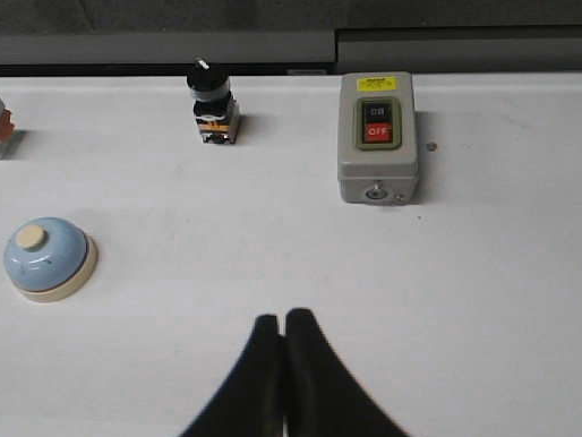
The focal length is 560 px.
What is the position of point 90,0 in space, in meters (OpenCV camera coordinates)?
(-0.175, -0.190, 0.480)

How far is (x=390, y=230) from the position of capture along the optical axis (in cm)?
42.4

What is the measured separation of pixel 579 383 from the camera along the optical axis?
0.348 m

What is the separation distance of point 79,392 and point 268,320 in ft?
1.013

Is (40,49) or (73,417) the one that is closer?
(73,417)

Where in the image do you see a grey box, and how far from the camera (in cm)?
(376,137), 41.0 cm

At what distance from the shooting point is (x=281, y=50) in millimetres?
525

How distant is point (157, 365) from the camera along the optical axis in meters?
0.379

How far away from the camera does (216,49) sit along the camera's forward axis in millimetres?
530

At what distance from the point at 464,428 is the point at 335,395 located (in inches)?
11.52

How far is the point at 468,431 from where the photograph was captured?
1.107ft

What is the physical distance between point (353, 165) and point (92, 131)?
0.848ft

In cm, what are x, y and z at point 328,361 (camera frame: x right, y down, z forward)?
(0.6, 2.3, 9.1)

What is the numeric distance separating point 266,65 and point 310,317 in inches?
18.34

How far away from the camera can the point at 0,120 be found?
48.5 centimetres

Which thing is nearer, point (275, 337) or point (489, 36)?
point (275, 337)

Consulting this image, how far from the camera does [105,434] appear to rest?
35.5cm

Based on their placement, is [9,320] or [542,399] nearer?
[542,399]
